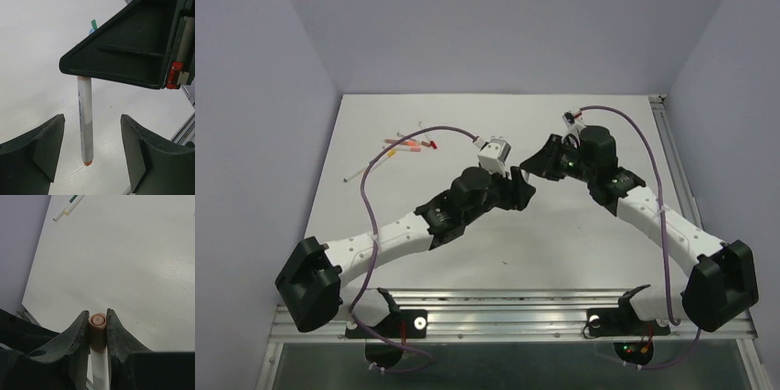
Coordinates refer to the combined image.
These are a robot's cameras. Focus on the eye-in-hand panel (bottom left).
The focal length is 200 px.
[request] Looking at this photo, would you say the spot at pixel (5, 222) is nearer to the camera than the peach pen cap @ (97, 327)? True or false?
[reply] False
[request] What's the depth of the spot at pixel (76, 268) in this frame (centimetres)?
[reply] The z-distance from the camera to the spot at pixel (76, 268) is 54.1 centimetres.
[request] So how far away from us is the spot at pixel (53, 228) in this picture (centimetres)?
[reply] Relative to the camera, the spot at pixel (53, 228) sits at a depth of 65.6 centimetres.
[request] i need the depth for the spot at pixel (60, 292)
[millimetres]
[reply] In camera coordinates, the spot at pixel (60, 292) has a depth of 581 millimetres.
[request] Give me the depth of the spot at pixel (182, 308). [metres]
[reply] From the lens, the spot at pixel (182, 308) is about 0.315 metres away.
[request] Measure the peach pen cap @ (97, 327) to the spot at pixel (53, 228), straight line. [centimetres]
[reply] The peach pen cap @ (97, 327) and the spot at pixel (53, 228) are 60.1 centimetres apart.
